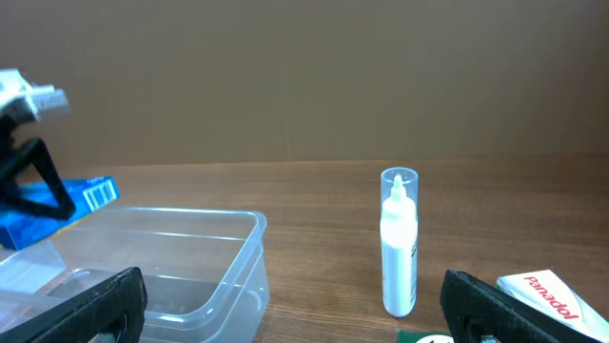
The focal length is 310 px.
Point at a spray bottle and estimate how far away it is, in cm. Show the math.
Location: (398, 177)
Opposite edges: (382, 242), (416, 242)
Size in pixels = 416 - 382 = 34 px
True size: about 2.8 cm
Distance from the camera = focal length * true size / size in pixels = 310 * 2.8 / 34 = 25.5 cm
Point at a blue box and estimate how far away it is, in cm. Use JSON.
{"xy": [26, 229], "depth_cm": 26.3}
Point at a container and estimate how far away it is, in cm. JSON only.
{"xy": [195, 249], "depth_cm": 34.4}
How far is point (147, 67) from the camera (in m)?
0.656
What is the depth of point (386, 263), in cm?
27.1
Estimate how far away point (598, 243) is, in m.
0.347
